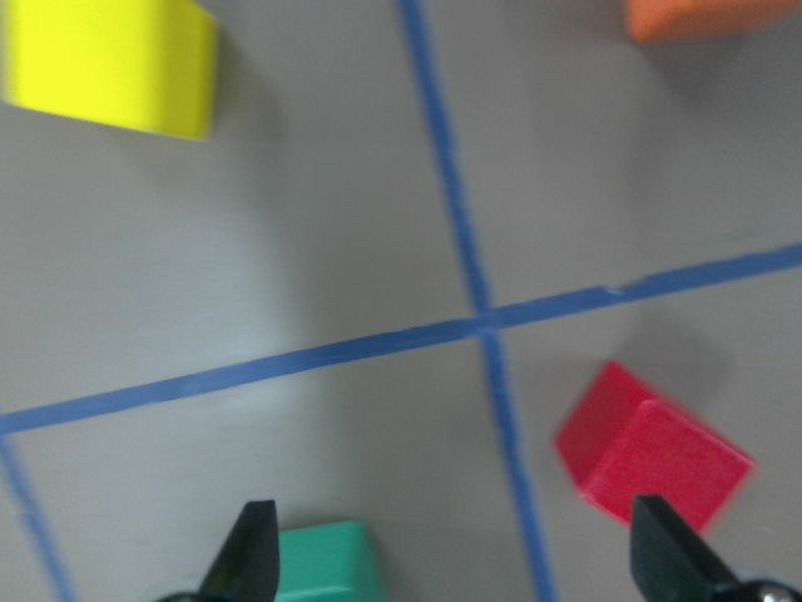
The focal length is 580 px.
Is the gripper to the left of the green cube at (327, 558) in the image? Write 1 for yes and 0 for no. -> 0
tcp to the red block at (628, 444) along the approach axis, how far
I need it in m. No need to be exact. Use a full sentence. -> For the fingertips to be even with the red block at (628, 444), the arm must advance 0.06m.
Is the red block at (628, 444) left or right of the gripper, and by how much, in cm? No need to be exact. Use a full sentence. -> Laterally, the red block at (628, 444) lies away from the gripper tips by 7cm to the right.
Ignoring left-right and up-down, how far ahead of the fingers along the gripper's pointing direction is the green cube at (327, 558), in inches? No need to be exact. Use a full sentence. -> Looking down the gripper's axis, the fingertips are behind the green cube at (327, 558) by 3in.
